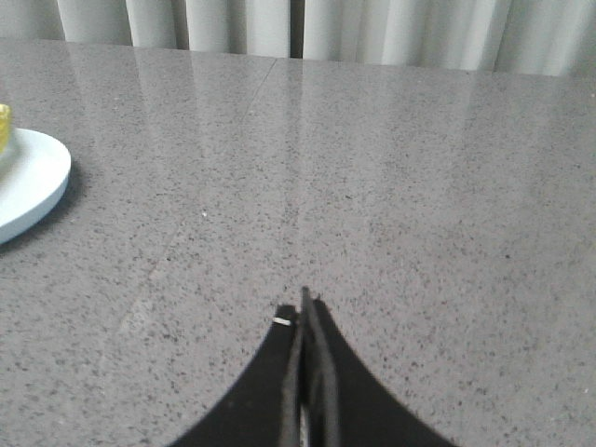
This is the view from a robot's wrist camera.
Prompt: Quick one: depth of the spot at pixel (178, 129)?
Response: 475 millimetres

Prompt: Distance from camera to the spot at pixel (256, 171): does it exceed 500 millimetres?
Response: no

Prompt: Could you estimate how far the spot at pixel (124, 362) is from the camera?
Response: 244 millimetres

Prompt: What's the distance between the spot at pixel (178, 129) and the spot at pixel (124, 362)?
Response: 286 millimetres

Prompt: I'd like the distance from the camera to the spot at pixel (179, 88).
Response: 572 millimetres

